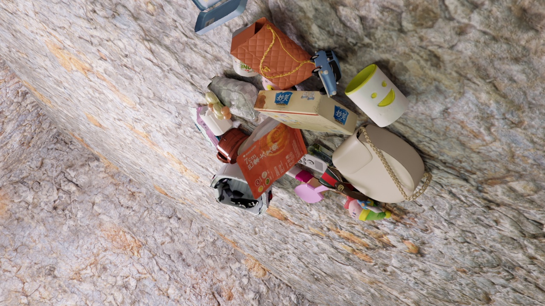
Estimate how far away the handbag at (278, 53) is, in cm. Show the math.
Opposite edges: (242, 30), (303, 81)
Physical size parallel to the image plane: about 17.2 cm
Size in the image = sqrt((303 - 242)^2 + (81 - 30)^2) = 80 px
Focal length: about 390 px
Depth = focal length * physical size / size in the image = 390 * 17.2 / 80 = 83.8 cm
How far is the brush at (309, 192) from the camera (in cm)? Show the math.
Opposite edges: (301, 183), (322, 199)
Physical size parallel to the image plane: about 8.9 cm
Size in the image = sqrt((322 - 301)^2 + (199 - 183)^2) = 26 px
Depth = focal length * physical size / size in the image = 390 * 8.9 / 26 = 133.5 cm
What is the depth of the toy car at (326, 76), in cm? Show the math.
Opposite edges: (322, 50), (331, 96)
Physical size parallel to the image plane: about 9.7 cm
Size in the image = sqrt((331 - 322)^2 + (96 - 50)^2) = 47 px
Depth = focal length * physical size / size in the image = 390 * 9.7 / 47 = 80.5 cm
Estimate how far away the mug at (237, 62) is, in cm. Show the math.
Opposite edges: (236, 29), (247, 77)
Physical size parallel to the image plane: about 11.8 cm
Size in the image = sqrt((247 - 236)^2 + (77 - 29)^2) = 49 px
Depth = focal length * physical size / size in the image = 390 * 11.8 / 49 = 93.9 cm
